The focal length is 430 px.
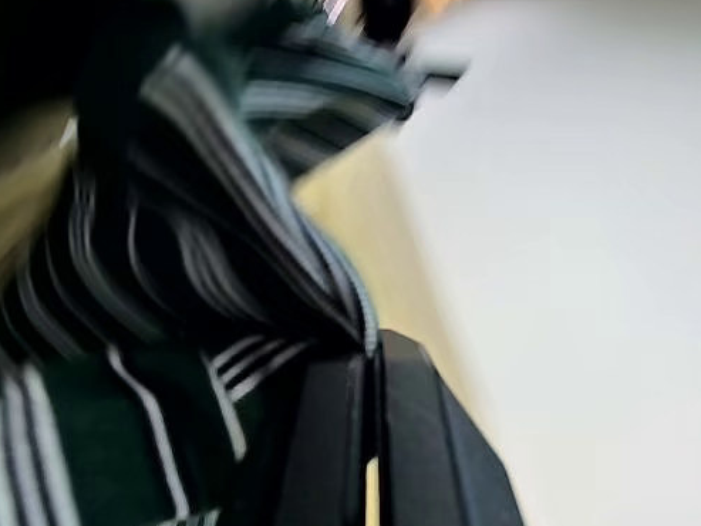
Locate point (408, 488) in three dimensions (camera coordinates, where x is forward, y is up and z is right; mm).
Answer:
(57, -31, 8)

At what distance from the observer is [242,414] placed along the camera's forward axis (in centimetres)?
9.5

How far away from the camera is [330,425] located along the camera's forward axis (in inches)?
2.53

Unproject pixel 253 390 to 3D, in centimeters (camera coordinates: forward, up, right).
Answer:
(9.6, -2.9, -2.2)

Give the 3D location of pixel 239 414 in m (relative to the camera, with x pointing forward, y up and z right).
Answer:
(0.095, -0.035, -0.026)

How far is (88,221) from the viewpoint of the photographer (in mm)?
134

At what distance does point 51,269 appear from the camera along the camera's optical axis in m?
0.134

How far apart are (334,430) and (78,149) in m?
0.127

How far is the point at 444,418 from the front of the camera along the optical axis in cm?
6.7

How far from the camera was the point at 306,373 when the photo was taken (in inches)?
2.90

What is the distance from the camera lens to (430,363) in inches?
3.04

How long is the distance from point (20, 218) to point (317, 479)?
0.143m

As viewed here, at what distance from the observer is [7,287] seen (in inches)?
5.45

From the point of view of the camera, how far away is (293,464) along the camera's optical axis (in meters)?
0.059
